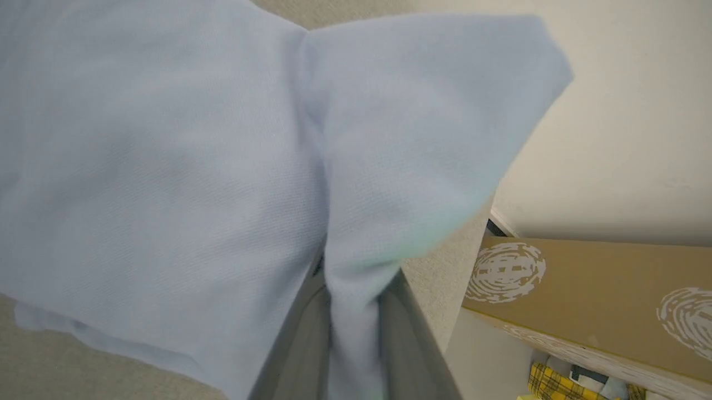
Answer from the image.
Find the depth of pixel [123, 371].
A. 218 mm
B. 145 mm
B
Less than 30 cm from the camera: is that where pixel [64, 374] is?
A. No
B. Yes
B
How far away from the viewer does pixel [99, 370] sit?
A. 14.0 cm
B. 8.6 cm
A
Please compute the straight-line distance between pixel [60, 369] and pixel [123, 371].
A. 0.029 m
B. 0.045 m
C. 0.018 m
A
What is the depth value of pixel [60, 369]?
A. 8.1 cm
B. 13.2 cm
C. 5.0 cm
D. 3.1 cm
B
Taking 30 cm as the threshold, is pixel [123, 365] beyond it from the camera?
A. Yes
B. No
B
